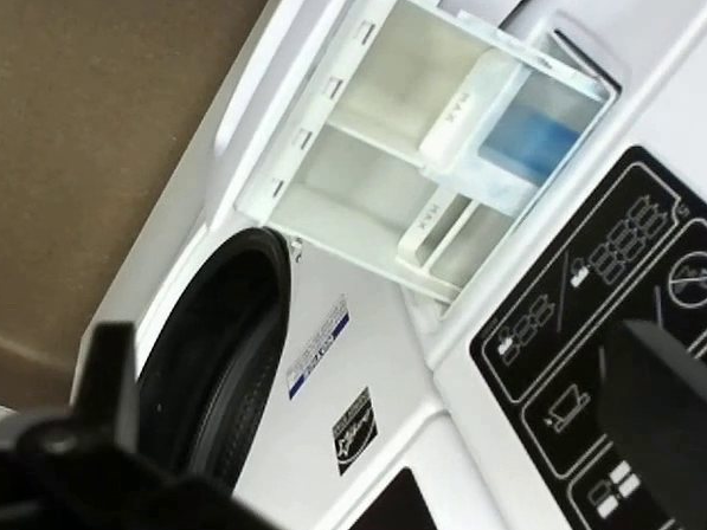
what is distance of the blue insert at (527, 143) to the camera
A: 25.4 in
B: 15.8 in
B: 15.8 in
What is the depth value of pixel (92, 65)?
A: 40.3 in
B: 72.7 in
A: 40.3 in
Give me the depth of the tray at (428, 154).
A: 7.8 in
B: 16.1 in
B: 16.1 in
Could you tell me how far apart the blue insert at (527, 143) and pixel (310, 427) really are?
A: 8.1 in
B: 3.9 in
A: 8.1 in
